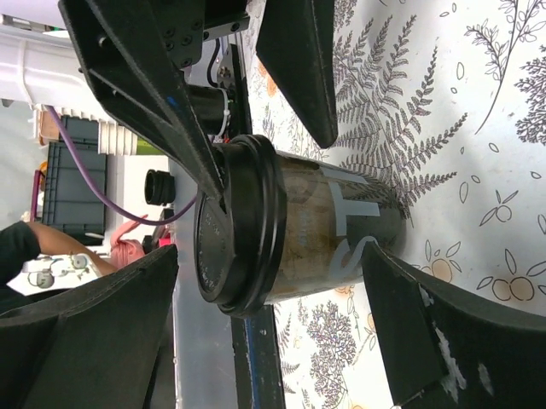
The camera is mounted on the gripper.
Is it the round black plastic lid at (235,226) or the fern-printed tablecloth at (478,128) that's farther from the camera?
The fern-printed tablecloth
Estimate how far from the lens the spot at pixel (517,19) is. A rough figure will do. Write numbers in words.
Fourteen centimetres
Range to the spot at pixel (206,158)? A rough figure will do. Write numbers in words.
Fourteen centimetres
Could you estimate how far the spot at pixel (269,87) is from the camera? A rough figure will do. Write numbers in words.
Thirty-six centimetres
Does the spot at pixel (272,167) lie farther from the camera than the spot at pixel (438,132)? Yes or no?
No
